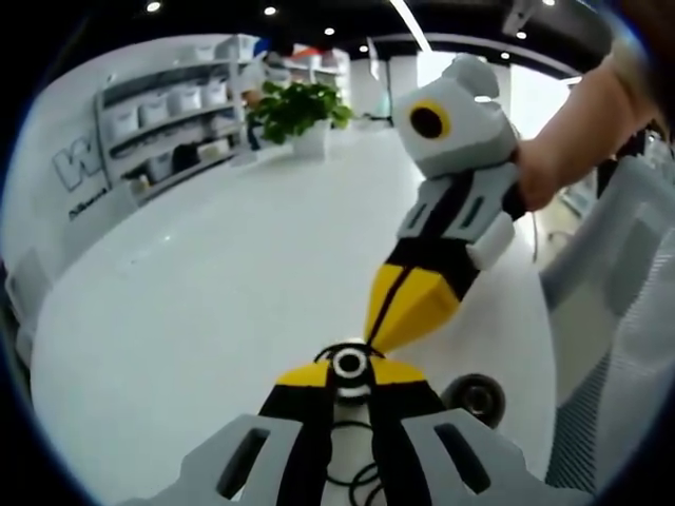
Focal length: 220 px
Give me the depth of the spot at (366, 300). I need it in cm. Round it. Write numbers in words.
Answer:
nineteen centimetres
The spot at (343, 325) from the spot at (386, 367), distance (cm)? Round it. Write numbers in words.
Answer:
eight centimetres
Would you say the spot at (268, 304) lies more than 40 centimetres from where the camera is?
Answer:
no
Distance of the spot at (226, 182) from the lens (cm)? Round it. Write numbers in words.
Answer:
sixty centimetres
